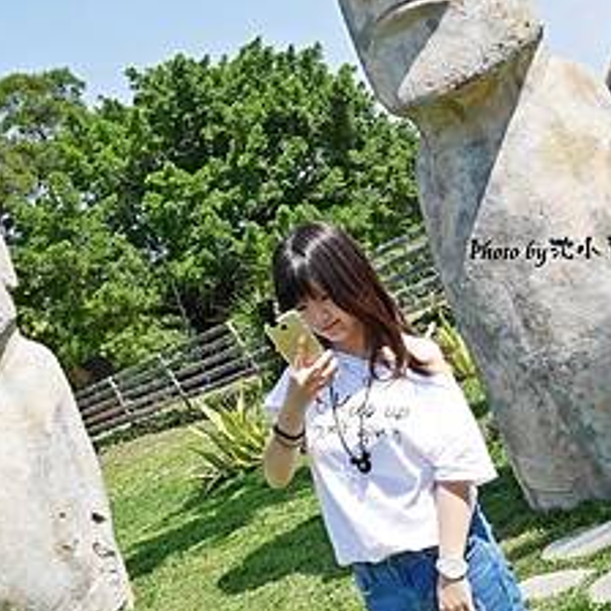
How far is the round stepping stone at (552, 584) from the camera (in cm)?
484.4
